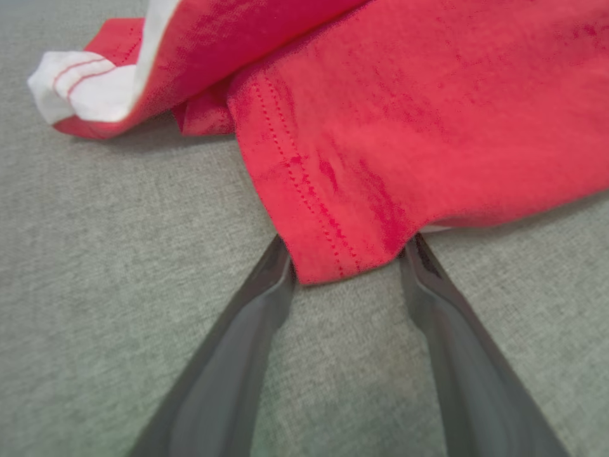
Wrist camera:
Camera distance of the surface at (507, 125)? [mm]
Somewhere near 96 millimetres.
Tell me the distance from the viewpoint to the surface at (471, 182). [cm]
It's about 9.0 centimetres away.
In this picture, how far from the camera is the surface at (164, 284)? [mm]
The depth is 91 millimetres.
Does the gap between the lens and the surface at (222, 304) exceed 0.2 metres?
no
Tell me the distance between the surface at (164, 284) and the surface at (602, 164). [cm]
Approximately 14.4 centimetres.
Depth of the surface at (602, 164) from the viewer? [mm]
Maybe 91 millimetres.
